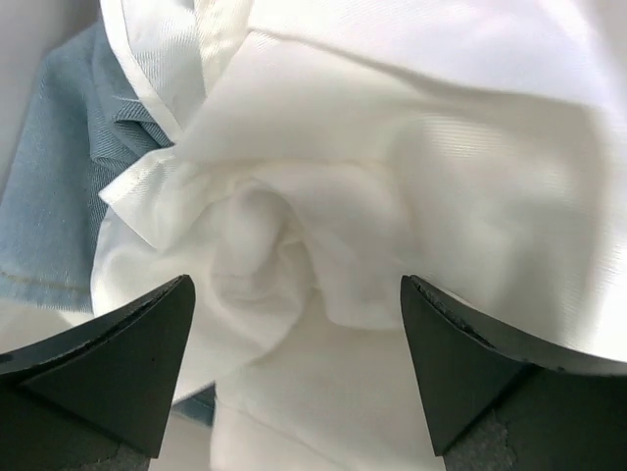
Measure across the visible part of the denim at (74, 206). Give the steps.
Actual span ≈ 10.6 cm
Edge pixels: (45, 306), (117, 64)
Span in pixels = √((117 - 45)² + (306 - 64)²) = 252 px
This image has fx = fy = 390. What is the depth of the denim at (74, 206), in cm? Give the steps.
Distance from the camera = focal length × actual span / span in pixels = 390 × 10.6 / 252 = 16.4 cm
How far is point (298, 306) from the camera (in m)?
0.183
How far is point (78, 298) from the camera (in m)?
0.170
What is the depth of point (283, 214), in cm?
16.0
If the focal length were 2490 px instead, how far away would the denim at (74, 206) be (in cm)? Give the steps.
Distance from the camera = focal length × actual span / span in pixels = 2490 × 10.6 / 252 = 104.7 cm
